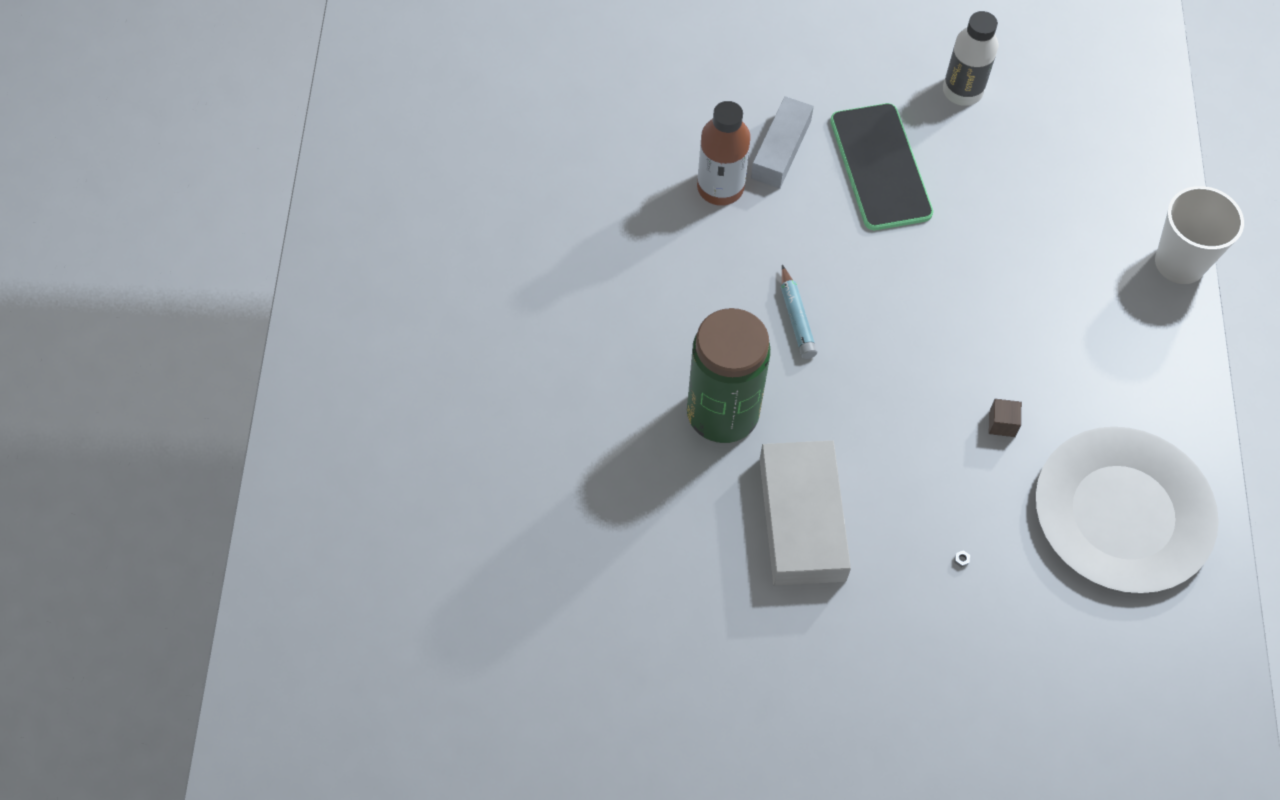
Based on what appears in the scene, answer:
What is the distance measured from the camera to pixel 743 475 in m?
1.62

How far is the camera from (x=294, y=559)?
156.8 centimetres

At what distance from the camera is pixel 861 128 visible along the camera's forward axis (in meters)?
1.80

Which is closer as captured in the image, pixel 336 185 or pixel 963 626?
pixel 963 626

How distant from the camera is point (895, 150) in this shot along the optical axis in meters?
1.79

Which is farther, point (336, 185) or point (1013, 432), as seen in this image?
point (336, 185)

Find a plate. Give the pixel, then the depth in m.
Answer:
[1127, 509], 1.603 m

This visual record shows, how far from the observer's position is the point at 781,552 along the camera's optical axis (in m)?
1.54

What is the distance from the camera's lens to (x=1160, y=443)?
162.5cm

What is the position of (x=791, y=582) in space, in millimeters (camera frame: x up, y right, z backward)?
(-170, 142, -1559)

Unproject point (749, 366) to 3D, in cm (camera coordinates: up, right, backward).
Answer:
(3.0, 9.9, -150.5)

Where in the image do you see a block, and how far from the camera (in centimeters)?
[1005, 417], 162.2 centimeters

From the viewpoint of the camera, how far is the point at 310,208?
1753mm

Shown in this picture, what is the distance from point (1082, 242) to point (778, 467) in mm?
437

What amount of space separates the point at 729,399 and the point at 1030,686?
1.245ft

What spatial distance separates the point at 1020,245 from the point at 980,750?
1.793 feet

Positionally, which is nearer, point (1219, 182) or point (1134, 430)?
point (1134, 430)

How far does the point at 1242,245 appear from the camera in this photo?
274.1 cm

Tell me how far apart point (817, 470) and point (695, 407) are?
0.428 ft
